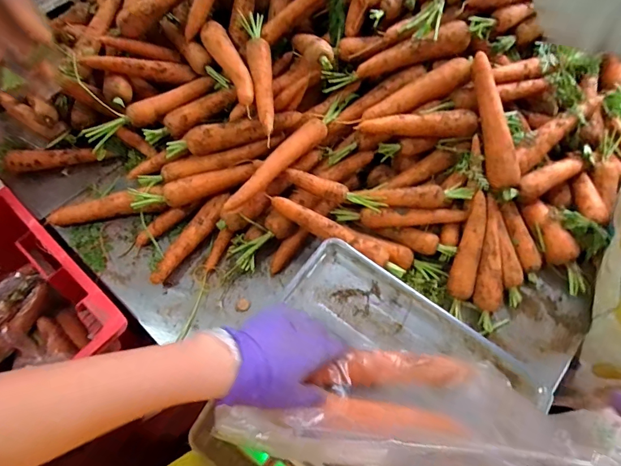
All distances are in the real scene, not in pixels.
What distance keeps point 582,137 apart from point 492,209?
8.61 inches

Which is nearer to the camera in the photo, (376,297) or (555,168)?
(376,297)

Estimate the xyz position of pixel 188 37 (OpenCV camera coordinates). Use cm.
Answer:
(-21.8, -34.9, 71.1)

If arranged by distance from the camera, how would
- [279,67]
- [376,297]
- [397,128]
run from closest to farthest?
[376,297], [397,128], [279,67]

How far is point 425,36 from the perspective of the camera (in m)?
0.63

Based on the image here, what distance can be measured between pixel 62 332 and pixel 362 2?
83.6 cm

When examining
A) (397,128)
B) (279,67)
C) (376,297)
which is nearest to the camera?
(376,297)

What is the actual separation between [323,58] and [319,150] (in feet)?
0.49

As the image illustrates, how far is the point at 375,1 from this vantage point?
0.66 m

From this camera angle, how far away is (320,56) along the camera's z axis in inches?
24.13

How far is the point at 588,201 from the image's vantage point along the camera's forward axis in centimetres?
66.0

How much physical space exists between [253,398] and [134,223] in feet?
1.52

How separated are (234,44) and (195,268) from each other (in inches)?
15.74

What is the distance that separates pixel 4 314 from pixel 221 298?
49.7cm

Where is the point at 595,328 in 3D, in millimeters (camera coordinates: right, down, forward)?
(439, 148, 615)

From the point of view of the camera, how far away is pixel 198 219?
2.162ft

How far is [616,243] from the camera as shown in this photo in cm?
58.4

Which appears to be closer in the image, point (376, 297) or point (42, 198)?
point (376, 297)

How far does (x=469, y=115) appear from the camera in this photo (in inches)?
24.95

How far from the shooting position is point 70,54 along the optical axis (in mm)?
666

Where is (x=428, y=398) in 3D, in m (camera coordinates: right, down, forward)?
(0.121, 0.170, 0.411)

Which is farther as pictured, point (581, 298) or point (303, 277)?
point (581, 298)

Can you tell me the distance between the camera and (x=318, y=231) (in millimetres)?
618
